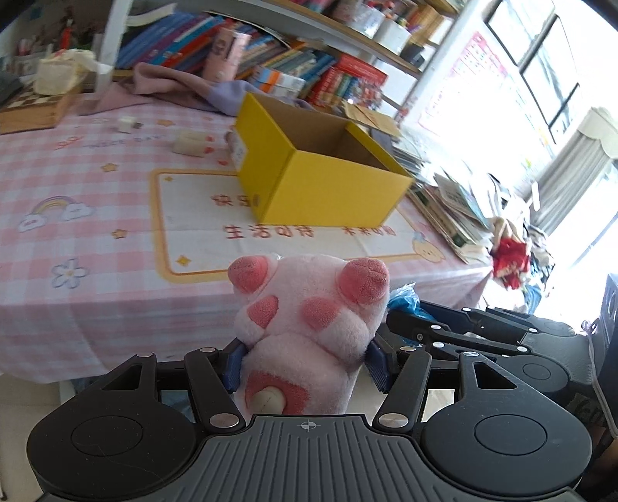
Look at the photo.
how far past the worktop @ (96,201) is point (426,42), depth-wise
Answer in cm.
~45.0 cm
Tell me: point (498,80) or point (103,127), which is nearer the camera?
Point (103,127)
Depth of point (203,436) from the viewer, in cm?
~5.5 cm
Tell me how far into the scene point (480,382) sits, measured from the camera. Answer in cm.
~8.1 cm
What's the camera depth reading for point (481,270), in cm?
~67.0 cm
